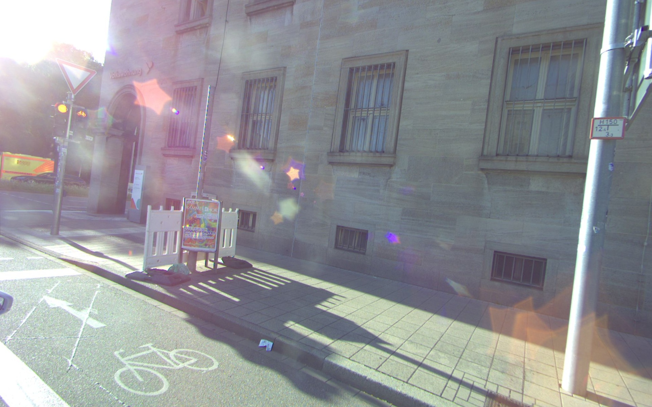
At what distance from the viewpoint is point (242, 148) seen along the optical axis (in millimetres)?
9551

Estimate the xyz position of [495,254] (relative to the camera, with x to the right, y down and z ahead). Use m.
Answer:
(3.10, 0.74, 6.17)

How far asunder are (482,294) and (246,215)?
6.30 metres

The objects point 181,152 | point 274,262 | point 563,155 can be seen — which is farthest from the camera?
point 181,152

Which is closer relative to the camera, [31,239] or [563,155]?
[563,155]

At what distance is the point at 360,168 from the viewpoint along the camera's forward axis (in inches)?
300

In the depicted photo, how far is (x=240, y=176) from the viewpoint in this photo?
31.4 ft

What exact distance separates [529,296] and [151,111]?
12714mm

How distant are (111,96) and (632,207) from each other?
16.5m

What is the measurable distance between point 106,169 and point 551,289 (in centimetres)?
1550

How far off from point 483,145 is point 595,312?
3.89m

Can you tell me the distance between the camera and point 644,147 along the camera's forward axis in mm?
5118

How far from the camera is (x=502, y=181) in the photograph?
6124mm

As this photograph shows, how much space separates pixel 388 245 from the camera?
7191mm

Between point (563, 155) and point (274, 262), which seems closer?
point (563, 155)

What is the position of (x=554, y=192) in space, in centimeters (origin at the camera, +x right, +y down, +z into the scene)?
(387, -33, 571)

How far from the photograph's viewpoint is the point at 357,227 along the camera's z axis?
7.57 m

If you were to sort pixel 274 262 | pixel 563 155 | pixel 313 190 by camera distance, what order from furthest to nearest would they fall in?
pixel 313 190 → pixel 274 262 → pixel 563 155

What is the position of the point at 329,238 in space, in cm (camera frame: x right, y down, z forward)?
(4, 60, 794)

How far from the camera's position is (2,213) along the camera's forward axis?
11.6 m

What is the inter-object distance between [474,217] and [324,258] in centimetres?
342

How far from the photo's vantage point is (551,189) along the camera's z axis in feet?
18.8

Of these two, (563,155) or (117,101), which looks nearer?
(563,155)
